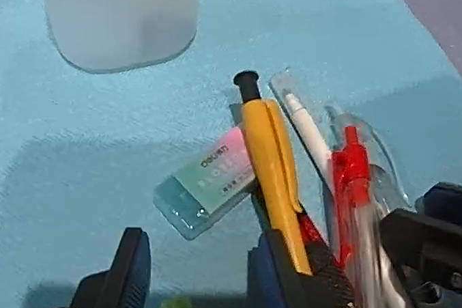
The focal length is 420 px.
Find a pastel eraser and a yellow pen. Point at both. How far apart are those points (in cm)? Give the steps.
Pastel eraser: at (207, 184), depth ≈ 13.7 cm
Yellow pen: at (271, 168), depth ≈ 13.6 cm
Difference in the image plane ≈ 2.2 cm
Depth difference = 13.7 - 13.6 = 0.1 cm
Distance = √(difference in the image plane² + depth difference²) = √(2.2² + 0.1²) = 2.2 cm
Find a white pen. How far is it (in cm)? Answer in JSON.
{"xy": [310, 134], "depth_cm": 16.0}
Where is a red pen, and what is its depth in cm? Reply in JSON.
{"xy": [351, 182], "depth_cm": 13.7}
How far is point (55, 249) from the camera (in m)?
0.130
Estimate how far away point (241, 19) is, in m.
0.199
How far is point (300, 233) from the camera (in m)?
0.129
